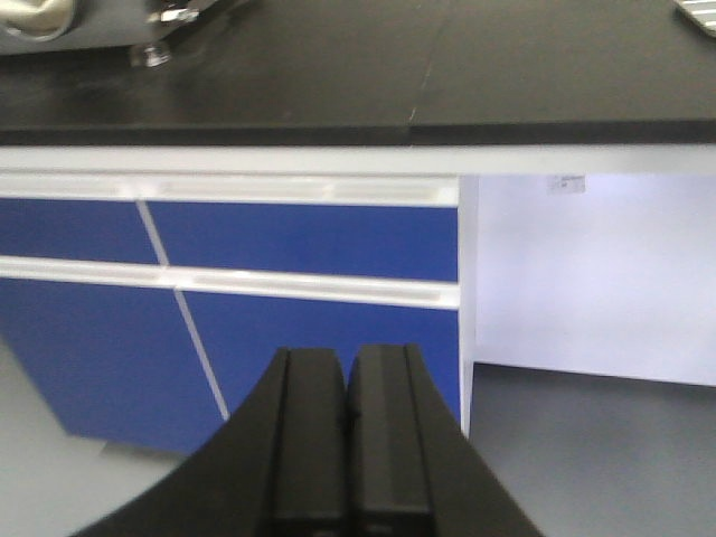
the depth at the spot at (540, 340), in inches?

about 45.1 inches

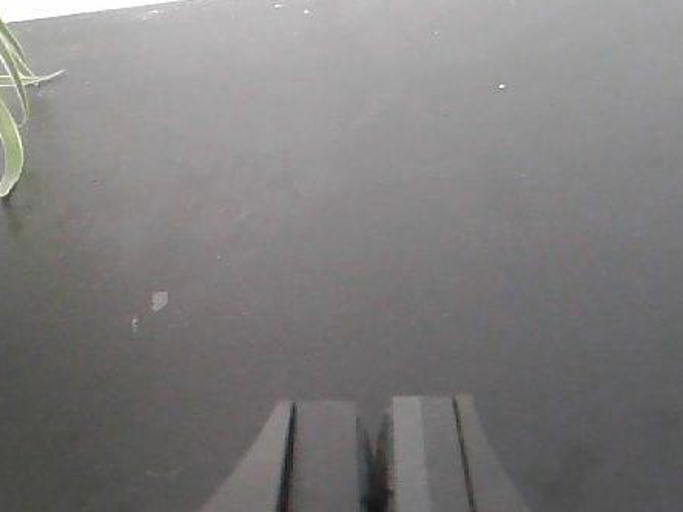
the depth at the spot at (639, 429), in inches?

about 10.6 inches

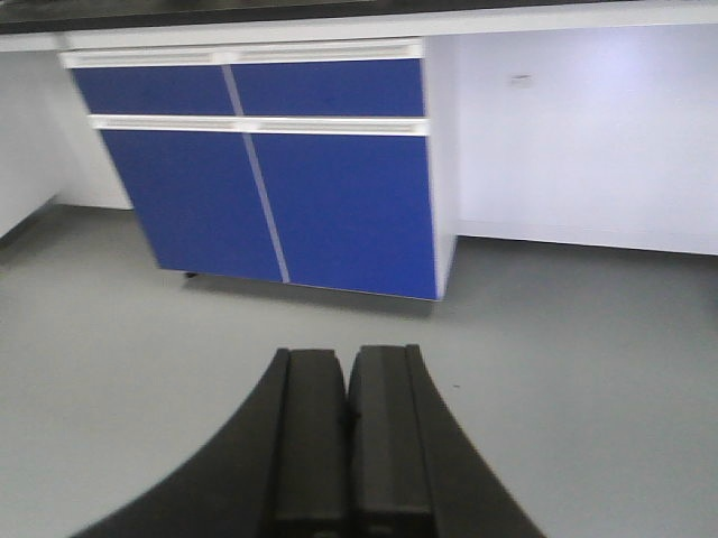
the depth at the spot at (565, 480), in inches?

about 38.8 inches

